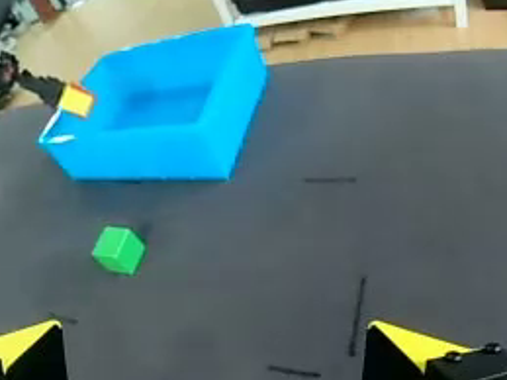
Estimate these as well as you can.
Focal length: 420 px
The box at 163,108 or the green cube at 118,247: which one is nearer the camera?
green cube

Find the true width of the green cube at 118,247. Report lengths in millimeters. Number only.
42

